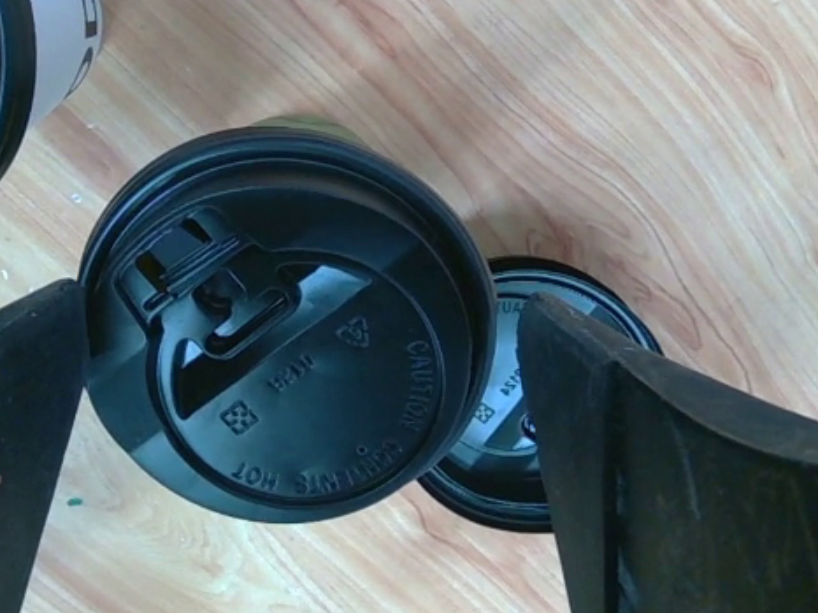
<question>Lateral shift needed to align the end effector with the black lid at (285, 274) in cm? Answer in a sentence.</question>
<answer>I need to move sideways to line up with the black lid at (285, 274), and the move is 0.3 centimetres to the left.</answer>
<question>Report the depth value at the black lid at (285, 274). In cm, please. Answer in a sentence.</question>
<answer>The black lid at (285, 274) lies at roughly 14.4 centimetres from the camera.</answer>
